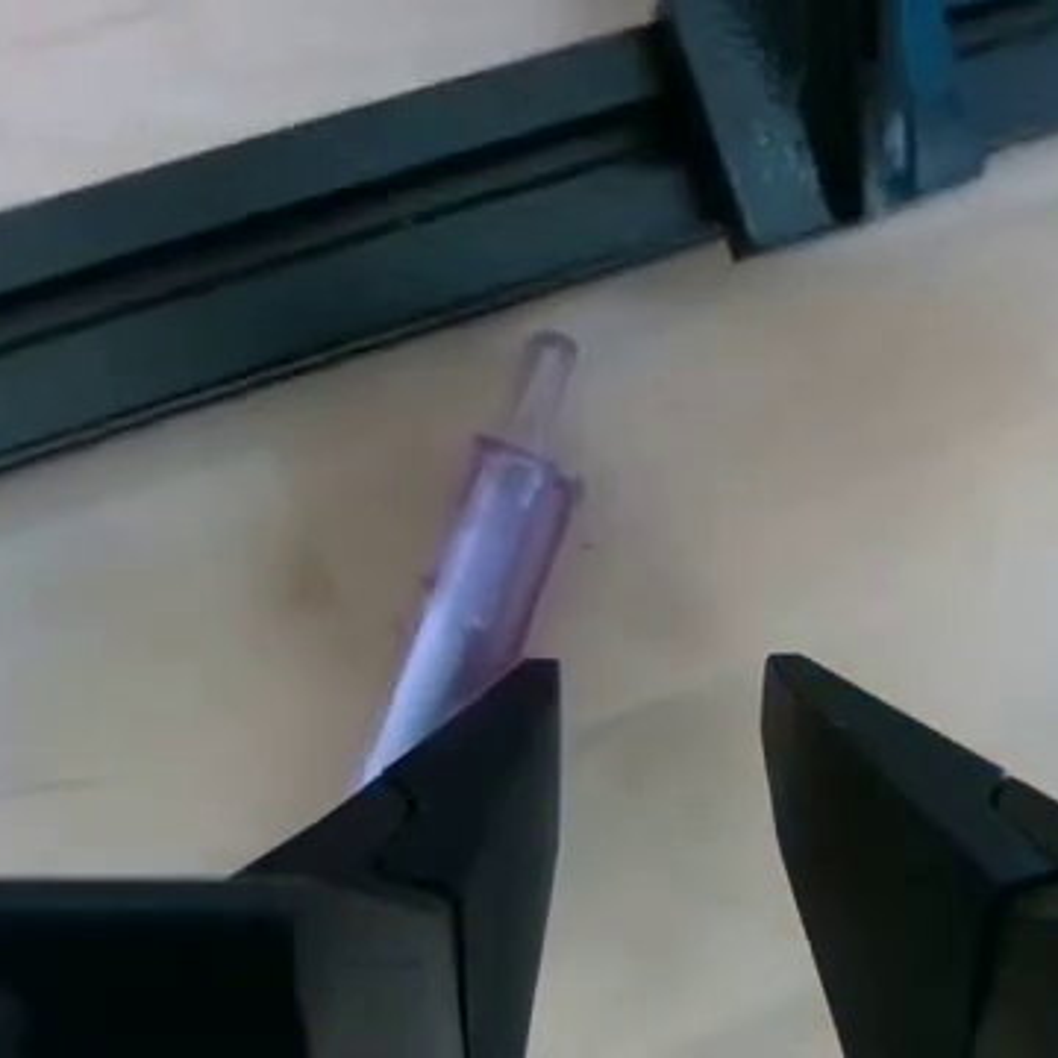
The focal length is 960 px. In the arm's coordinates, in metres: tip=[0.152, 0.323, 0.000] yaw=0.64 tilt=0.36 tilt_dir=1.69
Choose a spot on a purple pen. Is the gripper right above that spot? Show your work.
Purple pen: pixel (474, 574)
Going straight down, the gripper lands at: (661, 697)
Offset right in the image ≈ -0.021 m
Offset up in the image ≈ 0.015 m
Image right, in the arm's axes = (cos(yaw), sin(yaw)) = (cos(0.64), sin(0.64)) = (0.802, 0.597)
Image up, in the arm's axes = (-sin(yaw), cos(yaw)) = (-0.597, 0.802)
Move = offset right × image right + offset up × image up = -0.021 × (0.802, 0.597) + 0.015 × (-0.597, 0.802) = (-0.026, -0.001) m
New position = tip + move = (0.152, 0.323) + (-0.026, -0.001) = (0.126, 0.322) m
Distance to move = √((-0.026)² + (-0.001)²) = 0.026 m
Lined up (within 0.02 m)? 0.026 ≥ 0.02, so no
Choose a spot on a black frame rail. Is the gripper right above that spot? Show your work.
Black frame rail: pixel (224, 251)
Going straight down, the gripper lands at: (661, 697)
Offset right in the image ≈ -0.045 m
Offset up in the image ≈ 0.046 m
Image right, in the arm's axes = (cos(yaw), sin(yaw)) = (cos(0.64), sin(0.64)) = (0.802, 0.597)
Image up, in the arm's axes = (-sin(yaw), cos(yaw)) = (-0.597, 0.802)
Move = offset right × image right + offset up × image up = -0.045 × (0.802, 0.597) + 0.046 × (-0.597, 0.802) = (-0.064, 0.010) m
New position = tip + move = (0.152, 0.323) + (-0.064, 0.010) = (0.088, 0.333) m
Distance to move = √((-0.064)² + 0.010²) = 0.065 m
Lined up (within 0.02 m)? 0.065 ≥ 0.02, so no
